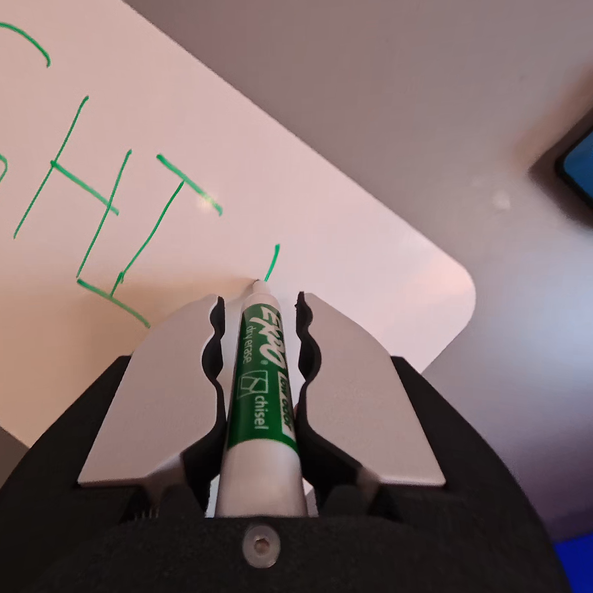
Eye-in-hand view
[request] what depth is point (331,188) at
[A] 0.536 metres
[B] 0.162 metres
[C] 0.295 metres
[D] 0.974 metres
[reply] B
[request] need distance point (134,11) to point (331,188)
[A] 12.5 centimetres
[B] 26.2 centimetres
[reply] A
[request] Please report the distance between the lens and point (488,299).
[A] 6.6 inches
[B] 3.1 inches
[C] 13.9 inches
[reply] A
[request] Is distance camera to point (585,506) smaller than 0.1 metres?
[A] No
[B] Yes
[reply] A
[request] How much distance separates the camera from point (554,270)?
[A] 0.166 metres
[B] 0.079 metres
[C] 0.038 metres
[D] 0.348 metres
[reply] A
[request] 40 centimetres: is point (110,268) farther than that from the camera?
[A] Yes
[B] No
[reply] B
